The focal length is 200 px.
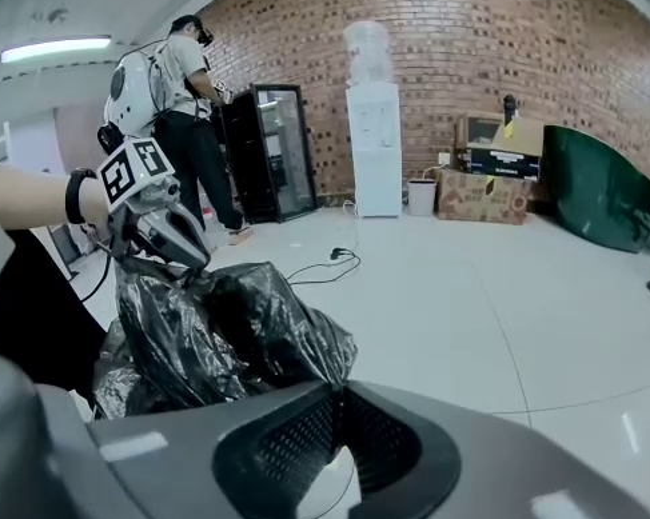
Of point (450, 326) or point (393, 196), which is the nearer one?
point (450, 326)

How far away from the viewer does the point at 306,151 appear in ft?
5.269

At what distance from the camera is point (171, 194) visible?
10.19 inches

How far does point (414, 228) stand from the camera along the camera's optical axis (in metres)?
1.117

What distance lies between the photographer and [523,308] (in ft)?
1.478

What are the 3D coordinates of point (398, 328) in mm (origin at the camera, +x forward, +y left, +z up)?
(505, -200, -188)

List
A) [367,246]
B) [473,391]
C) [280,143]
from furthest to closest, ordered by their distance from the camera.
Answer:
1. [280,143]
2. [367,246]
3. [473,391]

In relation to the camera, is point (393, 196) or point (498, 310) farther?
point (393, 196)

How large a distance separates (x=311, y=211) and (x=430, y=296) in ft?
4.533

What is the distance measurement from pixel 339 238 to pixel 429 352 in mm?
824

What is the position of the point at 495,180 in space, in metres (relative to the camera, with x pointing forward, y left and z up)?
(0.968, -1.033, 0.518)

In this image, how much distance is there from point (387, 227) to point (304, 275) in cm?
64.0

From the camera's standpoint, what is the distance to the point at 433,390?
333 millimetres

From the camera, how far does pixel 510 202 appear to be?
97.6 centimetres

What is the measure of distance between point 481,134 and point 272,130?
4.627 ft

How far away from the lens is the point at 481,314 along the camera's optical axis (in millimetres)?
480

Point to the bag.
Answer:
[230,328]

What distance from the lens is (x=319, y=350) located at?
112 millimetres
